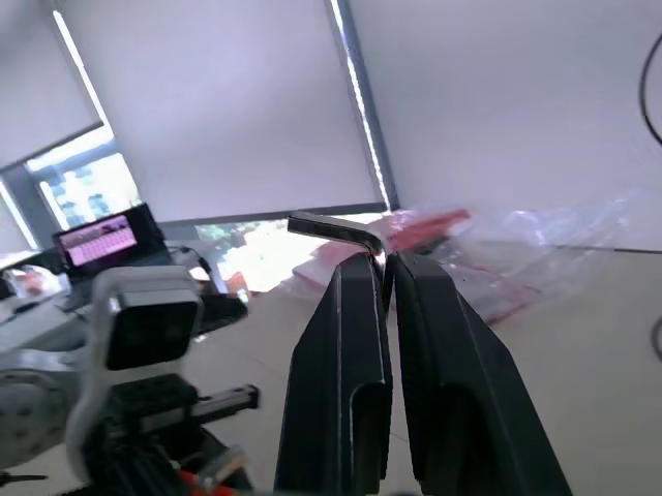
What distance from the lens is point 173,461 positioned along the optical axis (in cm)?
19.4

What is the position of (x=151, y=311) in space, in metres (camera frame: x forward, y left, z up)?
(0.193, 0.083, -0.030)

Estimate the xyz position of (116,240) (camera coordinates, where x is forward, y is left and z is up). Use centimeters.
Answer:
(134.7, 69.7, 2.5)

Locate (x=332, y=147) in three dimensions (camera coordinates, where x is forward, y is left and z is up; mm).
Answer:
(1032, -15, 254)

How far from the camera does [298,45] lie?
3.096 ft

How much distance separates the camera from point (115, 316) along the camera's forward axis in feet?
0.605

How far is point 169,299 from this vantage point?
197mm

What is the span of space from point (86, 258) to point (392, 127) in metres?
1.042

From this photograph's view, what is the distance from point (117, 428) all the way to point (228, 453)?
2.07 inches

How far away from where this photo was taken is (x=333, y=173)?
1.069m

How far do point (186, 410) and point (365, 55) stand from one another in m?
0.834

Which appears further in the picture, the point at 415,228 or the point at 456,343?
the point at 415,228

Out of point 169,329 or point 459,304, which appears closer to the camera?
point 459,304

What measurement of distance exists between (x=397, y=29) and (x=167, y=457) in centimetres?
82.2

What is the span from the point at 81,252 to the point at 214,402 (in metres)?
1.294

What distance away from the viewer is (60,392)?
9.65 inches

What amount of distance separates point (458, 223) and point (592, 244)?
0.638ft

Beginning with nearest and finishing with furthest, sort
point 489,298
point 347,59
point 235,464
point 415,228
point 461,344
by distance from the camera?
point 461,344 → point 235,464 → point 489,298 → point 415,228 → point 347,59

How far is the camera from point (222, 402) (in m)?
0.221

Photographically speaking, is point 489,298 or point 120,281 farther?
point 489,298

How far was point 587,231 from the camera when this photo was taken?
1.640 feet

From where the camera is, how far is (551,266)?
483 mm

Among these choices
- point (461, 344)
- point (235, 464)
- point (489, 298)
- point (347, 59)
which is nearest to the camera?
point (461, 344)
